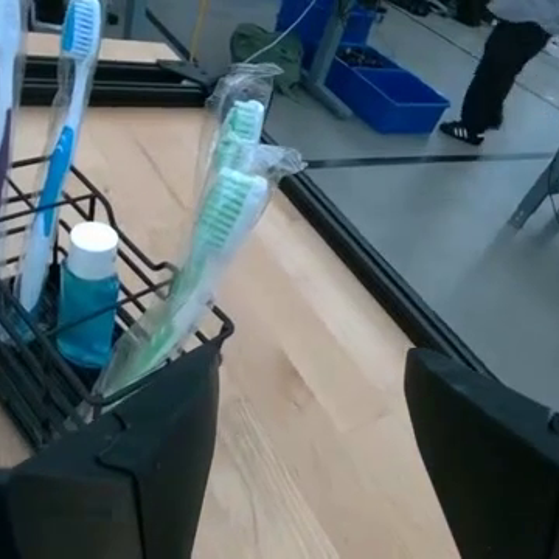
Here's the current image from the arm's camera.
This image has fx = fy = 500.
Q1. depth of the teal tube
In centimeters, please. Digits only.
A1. 25.0

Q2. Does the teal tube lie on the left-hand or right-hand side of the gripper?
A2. left

